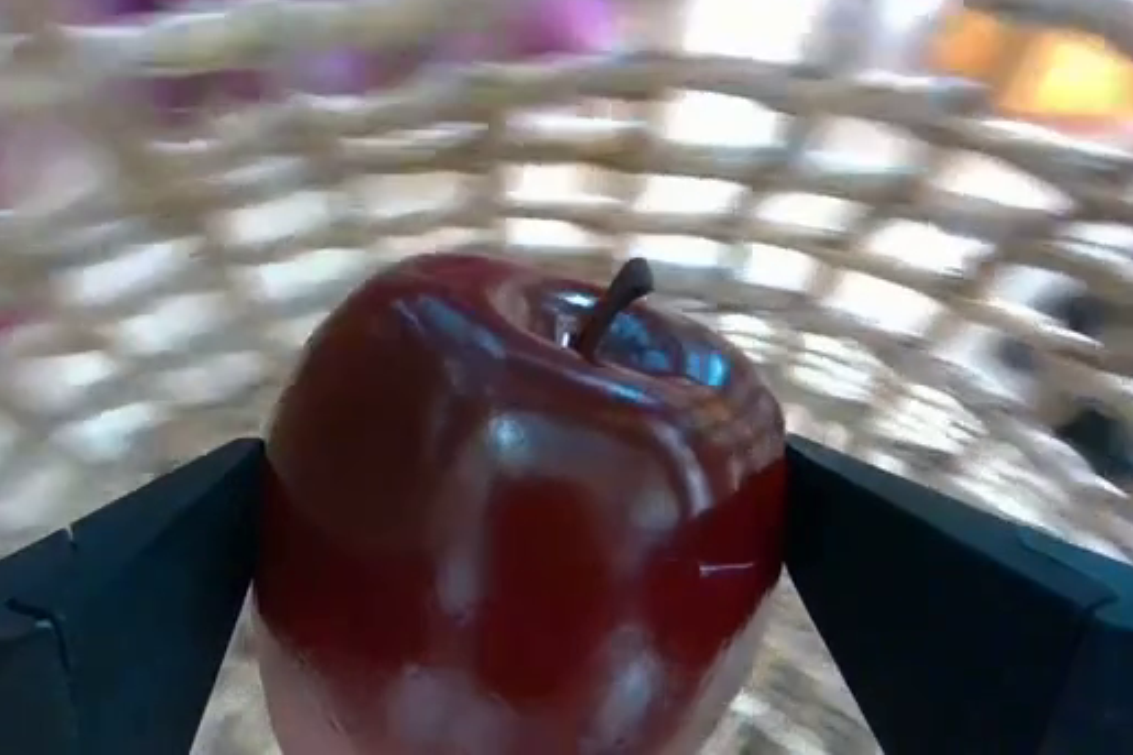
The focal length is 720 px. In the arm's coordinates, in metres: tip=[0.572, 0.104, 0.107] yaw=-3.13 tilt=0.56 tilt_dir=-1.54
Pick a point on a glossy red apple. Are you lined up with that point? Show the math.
Glossy red apple: pixel (524, 502)
Spot straight below the gripper: (536, 481)
Offset right in the image ≈ -0.004 m
Offset up in the image ≈ -0.003 m
Image right, in the arm's axes = (cos(yaw), sin(yaw)) = (cos(-3.13), sin(-3.13)) = (-1.000, -0.012)
Image up, in the arm's axes = (-sin(yaw), cos(yaw)) = (0.012, -1.000)
Move = offset right * image right + offset up * image up = -0.004 * (-1.000, -0.012) + (-0.003) * (0.012, -1.000) = (0.004, 0.003) m
Goal = tip + move = (0.572, 0.104) + (0.004, 0.003) = (0.576, 0.107) m
Length of the move = sqrt(0.004^2 + 0.003^2) = 0.005 m
Lined up (within 0.02 m)? 0.005 < 0.02, so yes
